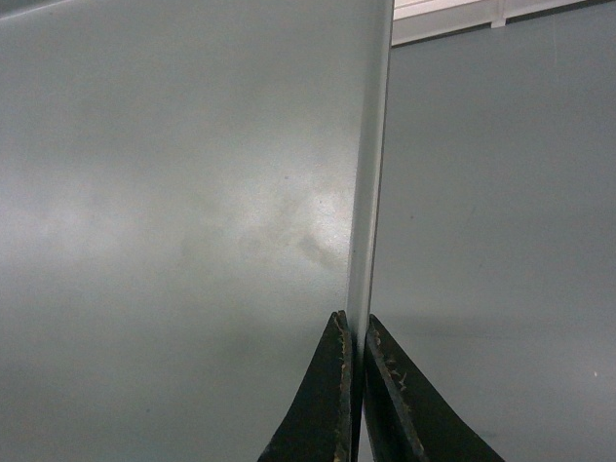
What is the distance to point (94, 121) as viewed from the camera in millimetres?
157

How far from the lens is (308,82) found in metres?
0.126

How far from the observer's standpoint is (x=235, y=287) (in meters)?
0.119

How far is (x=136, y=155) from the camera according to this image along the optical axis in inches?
5.65

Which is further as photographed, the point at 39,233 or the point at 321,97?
the point at 39,233

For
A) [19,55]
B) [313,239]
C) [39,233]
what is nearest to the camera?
[313,239]

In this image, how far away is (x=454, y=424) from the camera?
0.063 metres

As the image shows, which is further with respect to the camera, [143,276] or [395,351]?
[143,276]

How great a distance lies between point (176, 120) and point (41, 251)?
73 millimetres

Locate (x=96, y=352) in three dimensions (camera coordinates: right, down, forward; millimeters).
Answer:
(-71, 41, 130)

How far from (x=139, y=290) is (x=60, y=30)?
0.131 meters

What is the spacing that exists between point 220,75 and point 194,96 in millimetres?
12

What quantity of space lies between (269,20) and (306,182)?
0.208ft

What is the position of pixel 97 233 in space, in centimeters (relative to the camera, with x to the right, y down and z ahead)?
(-7.6, 0.1, 14.2)

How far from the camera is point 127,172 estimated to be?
14.3 centimetres

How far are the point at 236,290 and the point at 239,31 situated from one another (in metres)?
0.093

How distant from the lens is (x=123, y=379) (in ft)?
0.408

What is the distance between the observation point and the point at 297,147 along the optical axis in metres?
0.122

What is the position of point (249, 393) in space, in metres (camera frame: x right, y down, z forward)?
(-0.017, 0.046, 0.109)

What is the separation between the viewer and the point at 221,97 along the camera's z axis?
0.136 m

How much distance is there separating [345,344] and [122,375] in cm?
8.3

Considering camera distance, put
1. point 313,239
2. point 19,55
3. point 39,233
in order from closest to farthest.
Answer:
point 313,239
point 39,233
point 19,55

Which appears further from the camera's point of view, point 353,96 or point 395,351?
point 353,96
